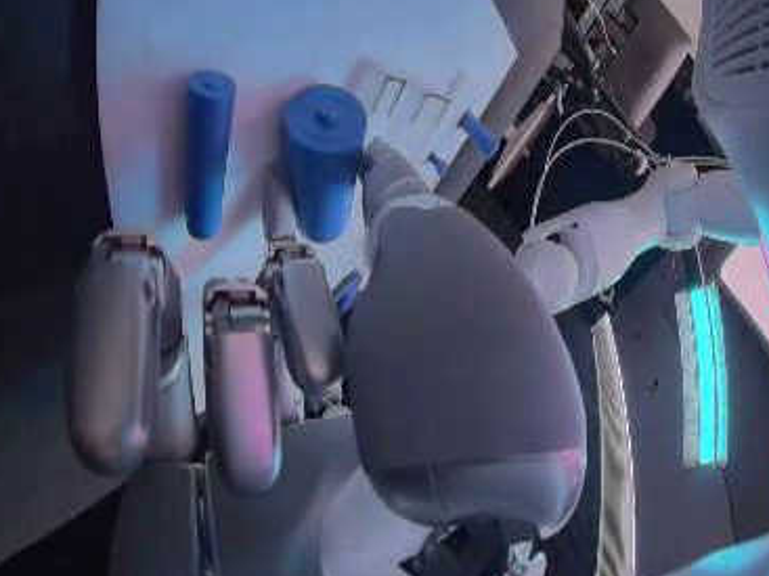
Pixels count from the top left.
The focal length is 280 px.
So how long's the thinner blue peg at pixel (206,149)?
about 48 mm

